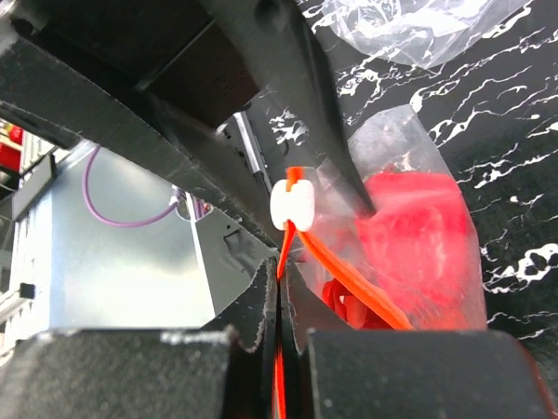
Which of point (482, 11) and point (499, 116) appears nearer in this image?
point (499, 116)

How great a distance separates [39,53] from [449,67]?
1.442 feet

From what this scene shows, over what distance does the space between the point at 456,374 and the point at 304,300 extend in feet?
0.218

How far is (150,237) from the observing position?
0.570m

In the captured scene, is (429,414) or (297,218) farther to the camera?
(297,218)

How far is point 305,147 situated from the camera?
1.600 feet

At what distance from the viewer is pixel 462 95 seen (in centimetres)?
40.6

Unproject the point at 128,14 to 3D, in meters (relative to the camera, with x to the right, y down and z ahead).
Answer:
(-0.046, -0.060, 0.113)

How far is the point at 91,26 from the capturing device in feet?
0.366

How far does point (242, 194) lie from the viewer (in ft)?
0.502

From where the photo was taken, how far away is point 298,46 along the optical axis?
0.371 ft

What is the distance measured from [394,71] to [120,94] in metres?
0.418

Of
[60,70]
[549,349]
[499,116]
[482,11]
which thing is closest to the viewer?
[60,70]

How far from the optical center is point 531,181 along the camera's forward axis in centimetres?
34.1

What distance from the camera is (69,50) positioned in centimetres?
11.0

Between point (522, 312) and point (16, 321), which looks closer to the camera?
point (522, 312)

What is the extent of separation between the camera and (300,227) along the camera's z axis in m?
0.113

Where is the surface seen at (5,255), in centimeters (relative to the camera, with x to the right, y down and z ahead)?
(-159.5, 26.9, 210.6)

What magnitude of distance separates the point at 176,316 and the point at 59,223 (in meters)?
0.387

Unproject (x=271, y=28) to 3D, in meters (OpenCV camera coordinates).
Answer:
(-0.002, -0.054, 0.110)

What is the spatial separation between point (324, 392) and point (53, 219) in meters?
0.836

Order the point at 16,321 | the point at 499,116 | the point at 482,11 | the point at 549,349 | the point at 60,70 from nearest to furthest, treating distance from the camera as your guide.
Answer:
the point at 60,70
the point at 549,349
the point at 499,116
the point at 482,11
the point at 16,321

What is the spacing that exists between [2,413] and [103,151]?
78.2cm
